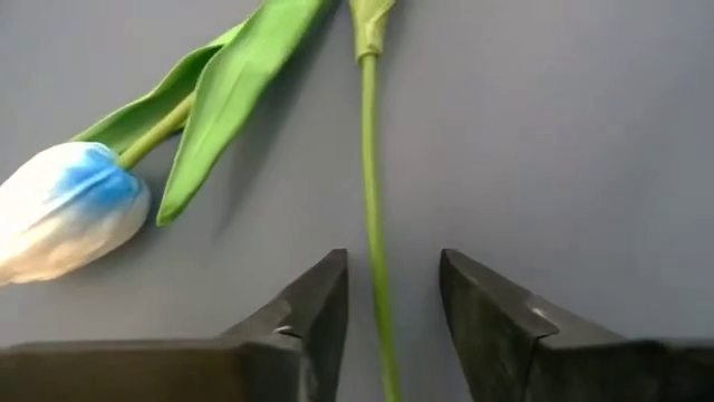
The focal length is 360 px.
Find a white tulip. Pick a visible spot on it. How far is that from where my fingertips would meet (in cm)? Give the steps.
Where the fingertips would meet: pixel (394, 267), depth ≈ 11.0 cm
White tulip: pixel (67, 212), depth ≈ 9.4 cm
Ahead = object depth - fingertip depth = 9.4 - 11.0 = -1.6 cm
Right of the fingertips ≈ -8.7 cm
Down from the fingertips ≈ -1.7 cm
Total distance = sqrt(ahead^2 + right^2 + down^2) = sqrt((-1.6)^2 + (-8.7)^2 + (-1.7)^2) = 9.0 cm
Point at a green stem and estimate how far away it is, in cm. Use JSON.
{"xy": [372, 212], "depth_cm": 11.6}
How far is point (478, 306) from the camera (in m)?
0.078
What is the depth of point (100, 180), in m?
0.099
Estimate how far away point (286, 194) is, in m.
0.125
